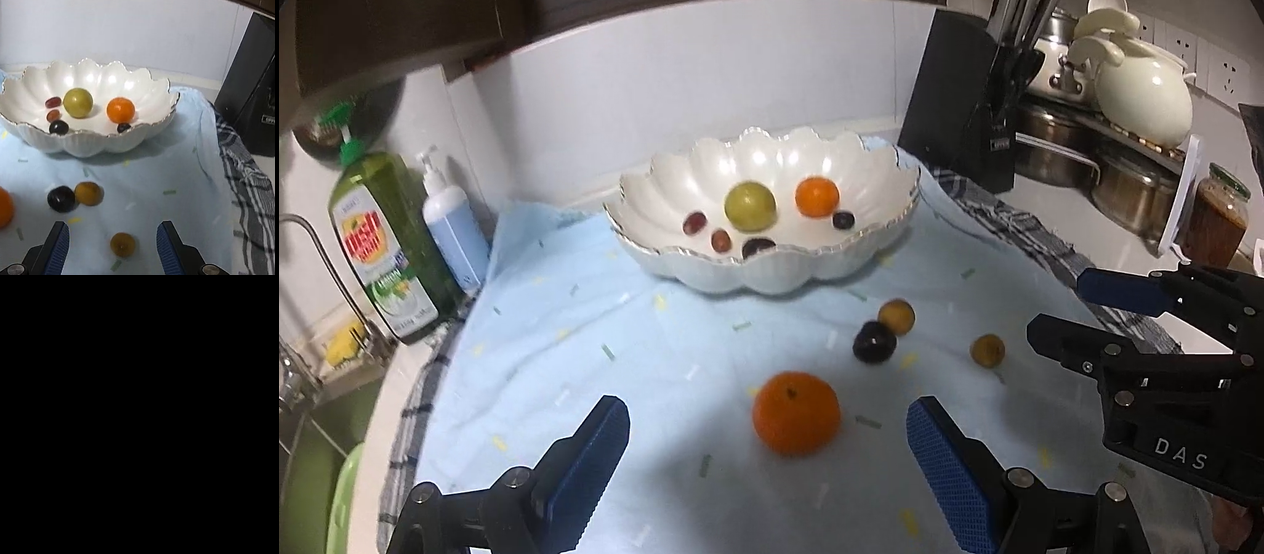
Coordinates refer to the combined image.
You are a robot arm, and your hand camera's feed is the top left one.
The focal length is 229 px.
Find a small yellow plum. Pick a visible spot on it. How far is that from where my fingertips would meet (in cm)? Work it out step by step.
Where the fingertips would meet: pixel (114, 227), depth: about 12.9 cm
Small yellow plum: pixel (122, 244), depth: about 18.8 cm
Ahead = object depth - fingertip depth = 18.8 - 12.9 = 5.9 cm
Right of the fingertips: about 0.7 cm
Down from the fingertips: about 3.2 cm
Straight-line distance = sqrt(ahead^2 + right^2 + down^2) = sqrt(5.9^2 + 0.7^2 + 3.2^2) = 6.7 cm
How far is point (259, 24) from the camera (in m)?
0.24
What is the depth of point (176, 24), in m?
0.38
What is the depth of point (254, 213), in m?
0.23
